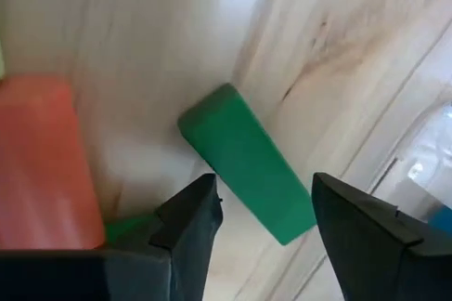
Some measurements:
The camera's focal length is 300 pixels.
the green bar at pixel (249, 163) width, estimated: 2.2cm
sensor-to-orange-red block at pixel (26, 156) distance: 7.8cm
